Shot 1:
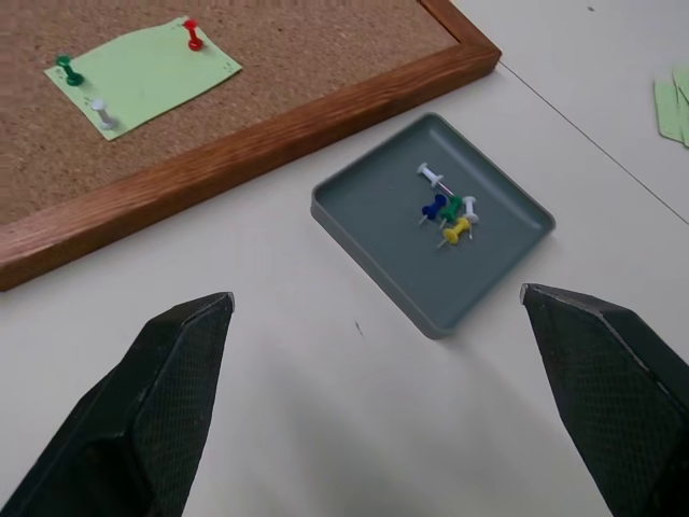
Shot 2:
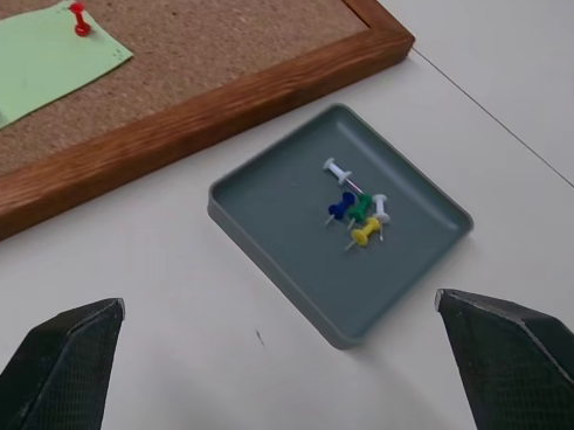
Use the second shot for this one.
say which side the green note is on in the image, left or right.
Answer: left
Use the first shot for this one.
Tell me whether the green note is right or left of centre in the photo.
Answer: left
